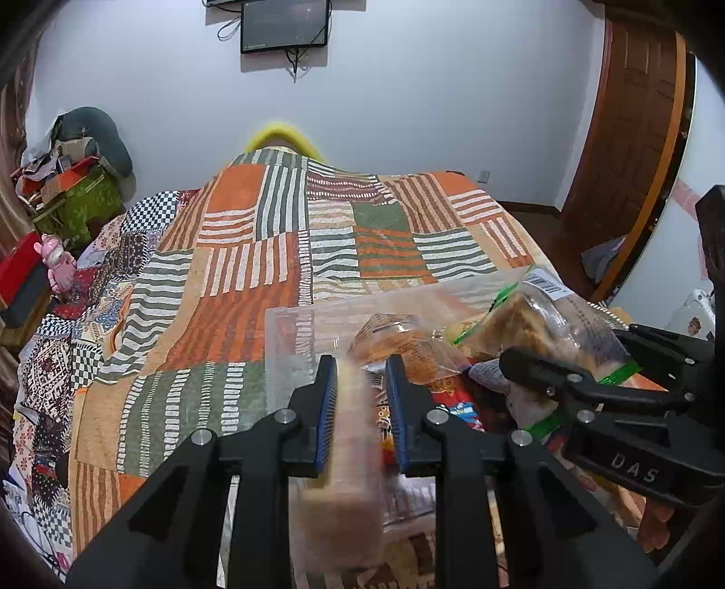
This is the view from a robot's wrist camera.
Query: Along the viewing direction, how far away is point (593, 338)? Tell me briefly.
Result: The photo places point (593, 338) at a depth of 11.4 cm.
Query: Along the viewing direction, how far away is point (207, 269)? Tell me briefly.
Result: The photo places point (207, 269) at a depth of 42.4 cm.
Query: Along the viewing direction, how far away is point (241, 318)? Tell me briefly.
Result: The photo places point (241, 318) at a depth of 32.1 cm.
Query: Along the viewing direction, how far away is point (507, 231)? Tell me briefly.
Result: The photo places point (507, 231) at a depth of 50.6 cm.
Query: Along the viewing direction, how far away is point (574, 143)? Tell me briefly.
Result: The photo places point (574, 143) at a depth of 145.1 cm.
